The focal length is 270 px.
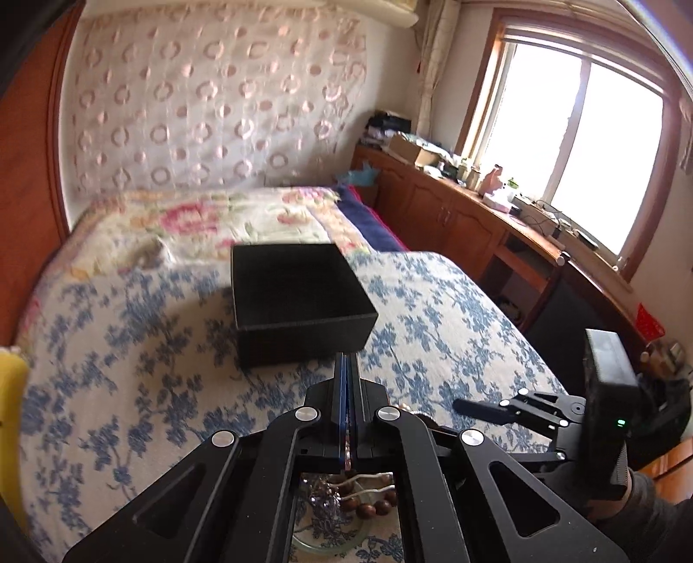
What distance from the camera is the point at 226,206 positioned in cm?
107.5

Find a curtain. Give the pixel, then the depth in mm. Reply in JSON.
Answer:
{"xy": [208, 104], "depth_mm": 1308}

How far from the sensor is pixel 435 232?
155.4 cm

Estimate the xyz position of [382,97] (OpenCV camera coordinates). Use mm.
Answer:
(308, -1696, 1817)

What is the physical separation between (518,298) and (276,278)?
1652mm

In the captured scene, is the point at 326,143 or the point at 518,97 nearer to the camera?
the point at 518,97

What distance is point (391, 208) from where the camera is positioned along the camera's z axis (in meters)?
1.848

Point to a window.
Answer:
[584, 142]

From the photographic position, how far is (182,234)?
0.856m

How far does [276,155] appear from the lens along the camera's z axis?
71.84 inches

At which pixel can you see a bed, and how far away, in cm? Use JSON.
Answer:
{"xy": [142, 329], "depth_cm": 22.2}

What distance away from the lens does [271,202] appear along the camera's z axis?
1.190m

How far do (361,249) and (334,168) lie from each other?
55.01 inches

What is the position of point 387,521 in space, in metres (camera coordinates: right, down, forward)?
(0.031, 0.174, 0.147)

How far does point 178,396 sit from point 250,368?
0.074 m

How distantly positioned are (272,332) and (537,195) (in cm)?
187.2

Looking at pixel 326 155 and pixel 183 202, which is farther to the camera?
pixel 326 155

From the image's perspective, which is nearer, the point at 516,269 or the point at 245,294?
the point at 245,294

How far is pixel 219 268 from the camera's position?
0.326 metres

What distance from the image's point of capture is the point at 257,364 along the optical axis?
22.9cm
